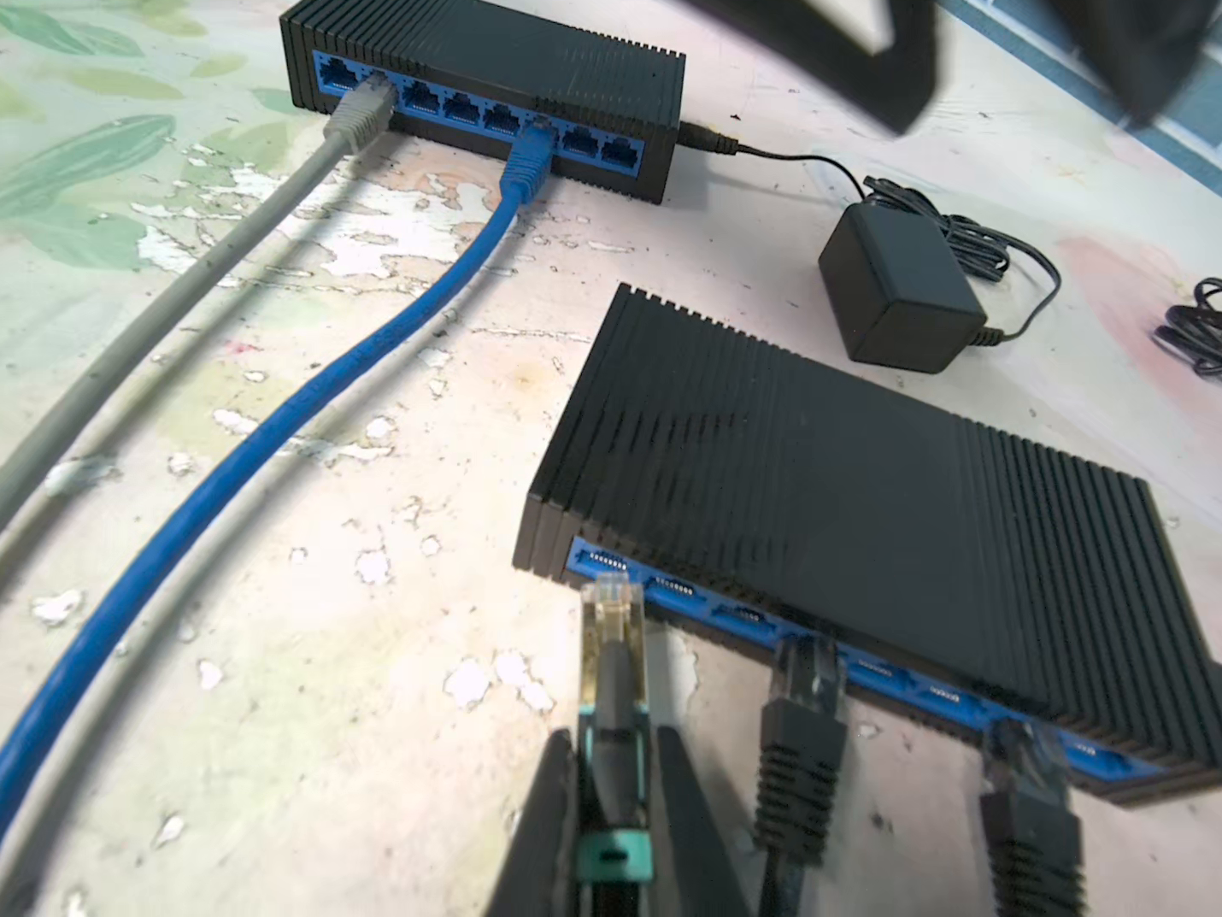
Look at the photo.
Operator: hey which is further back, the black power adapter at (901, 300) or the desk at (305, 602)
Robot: black power adapter
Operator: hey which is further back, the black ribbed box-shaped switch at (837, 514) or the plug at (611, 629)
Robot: black ribbed box-shaped switch
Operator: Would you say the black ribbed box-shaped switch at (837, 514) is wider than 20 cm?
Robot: nope
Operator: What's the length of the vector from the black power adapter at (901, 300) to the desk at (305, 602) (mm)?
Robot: 174
